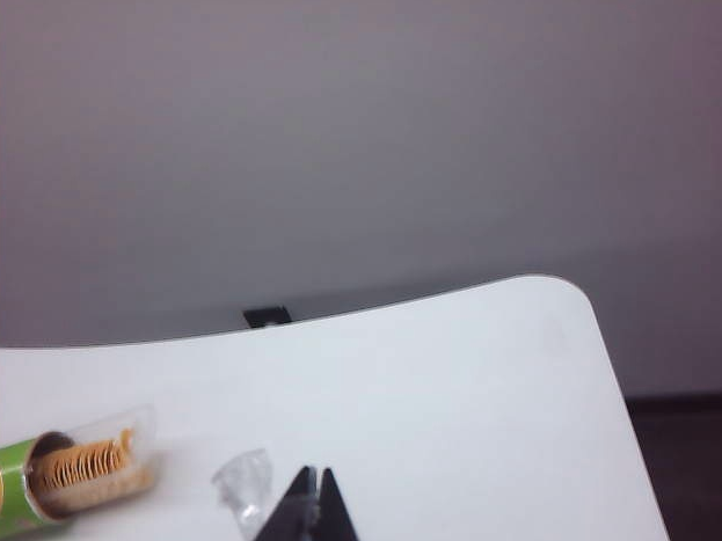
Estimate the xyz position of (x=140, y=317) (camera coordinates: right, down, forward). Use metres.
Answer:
(-0.427, 0.092, 1.029)

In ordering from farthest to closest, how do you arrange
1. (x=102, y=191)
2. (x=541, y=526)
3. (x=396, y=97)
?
1. (x=102, y=191)
2. (x=396, y=97)
3. (x=541, y=526)

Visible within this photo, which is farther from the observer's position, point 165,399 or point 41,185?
point 41,185

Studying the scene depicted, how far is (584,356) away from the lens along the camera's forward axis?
15.99 inches

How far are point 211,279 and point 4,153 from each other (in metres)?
0.36

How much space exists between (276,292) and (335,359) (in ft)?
1.59

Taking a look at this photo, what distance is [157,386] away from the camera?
508mm

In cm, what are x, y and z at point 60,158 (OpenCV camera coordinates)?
(-44.0, -16.5, 78.1)

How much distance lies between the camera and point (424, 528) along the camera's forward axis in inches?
13.25

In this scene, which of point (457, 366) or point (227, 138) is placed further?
point (227, 138)

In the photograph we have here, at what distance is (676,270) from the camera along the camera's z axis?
0.81 metres

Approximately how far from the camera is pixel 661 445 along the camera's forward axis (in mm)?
1099

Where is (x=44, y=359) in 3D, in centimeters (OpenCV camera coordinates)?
(-35.0, 9.9, 58.9)

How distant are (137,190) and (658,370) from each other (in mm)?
961

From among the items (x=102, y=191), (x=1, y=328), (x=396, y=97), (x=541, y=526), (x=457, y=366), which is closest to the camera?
(x=541, y=526)

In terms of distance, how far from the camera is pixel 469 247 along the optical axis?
0.82 m

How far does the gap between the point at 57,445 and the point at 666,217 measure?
0.78 meters

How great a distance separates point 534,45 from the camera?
1.995 feet

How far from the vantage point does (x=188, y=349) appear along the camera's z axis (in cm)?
53.9

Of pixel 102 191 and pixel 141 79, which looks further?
pixel 102 191

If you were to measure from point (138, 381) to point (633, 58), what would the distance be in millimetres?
642

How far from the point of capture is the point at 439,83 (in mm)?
650

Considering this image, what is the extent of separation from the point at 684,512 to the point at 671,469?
0.09 metres
